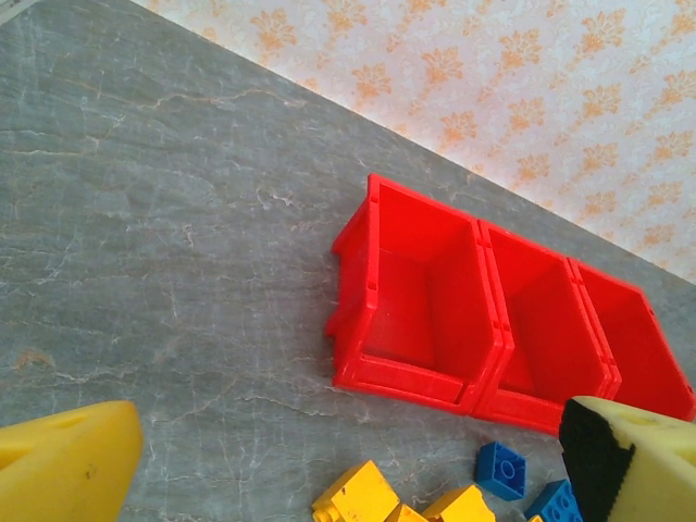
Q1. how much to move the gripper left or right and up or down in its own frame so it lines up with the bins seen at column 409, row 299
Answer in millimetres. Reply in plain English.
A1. The sideways and vertical offset from the gripper's axis to the bins seen at column 409, row 299 is 60 millimetres to the right and 144 millimetres down.

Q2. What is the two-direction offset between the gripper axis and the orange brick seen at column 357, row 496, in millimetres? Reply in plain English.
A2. The sideways and vertical offset from the gripper's axis to the orange brick seen at column 357, row 496 is 6 millimetres to the right and 174 millimetres down.

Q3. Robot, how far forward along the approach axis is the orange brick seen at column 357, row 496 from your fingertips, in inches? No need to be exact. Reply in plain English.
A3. The approach-axis offset between the TCP and the orange brick seen at column 357, row 496 is 4 inches.

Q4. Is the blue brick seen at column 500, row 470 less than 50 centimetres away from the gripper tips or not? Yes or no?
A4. Yes.

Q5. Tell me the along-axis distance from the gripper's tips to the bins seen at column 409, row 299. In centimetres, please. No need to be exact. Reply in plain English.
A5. To be level with the bins seen at column 409, row 299, the gripper must still advance 29 centimetres.

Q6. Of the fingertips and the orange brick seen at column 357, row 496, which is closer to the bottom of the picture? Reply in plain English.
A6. The orange brick seen at column 357, row 496 is nearer the bottom of the picture than the fingertips.

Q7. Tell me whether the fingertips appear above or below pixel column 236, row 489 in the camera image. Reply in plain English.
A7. The fingertips appear above pixel column 236, row 489 in the camera image.

